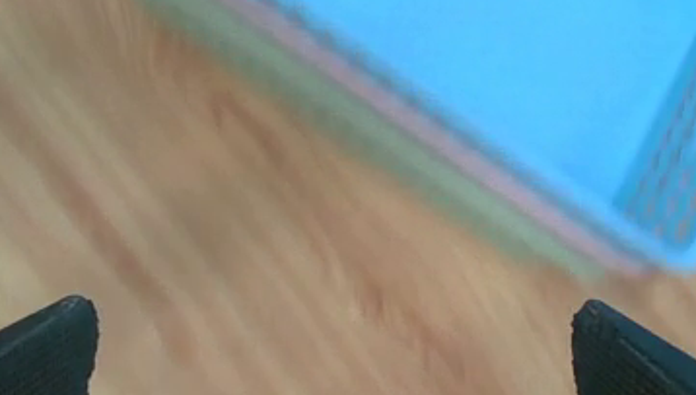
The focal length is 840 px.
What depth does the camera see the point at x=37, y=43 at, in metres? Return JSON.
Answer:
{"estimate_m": 0.441}
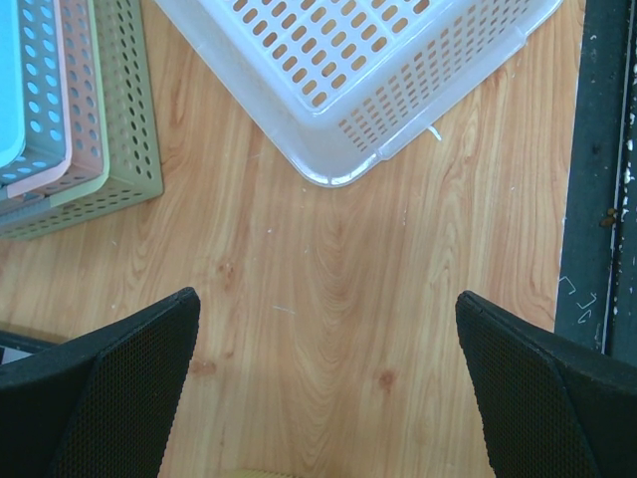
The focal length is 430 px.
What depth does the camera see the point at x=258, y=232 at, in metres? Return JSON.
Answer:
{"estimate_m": 0.391}
